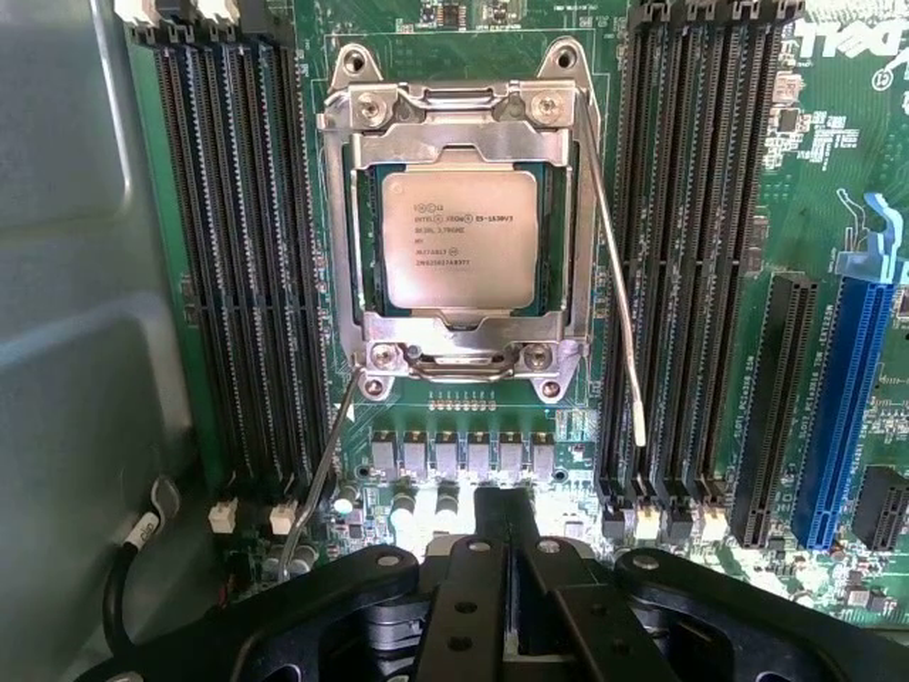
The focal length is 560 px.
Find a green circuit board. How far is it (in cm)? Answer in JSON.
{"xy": [844, 74], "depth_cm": 14.3}
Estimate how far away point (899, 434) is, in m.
0.175
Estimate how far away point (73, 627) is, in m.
0.141
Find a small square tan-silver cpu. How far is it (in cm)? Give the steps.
Location: (459, 228)
Edges: (382, 240), (537, 240)
Span in pixels = 537 − 382 = 155 px
Physical span ≈ 4.3 cm
Distance from the camera = focal length × physical span / span in pixels = 560 × 4.3 / 155 = 15.5 cm
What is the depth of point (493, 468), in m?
0.185
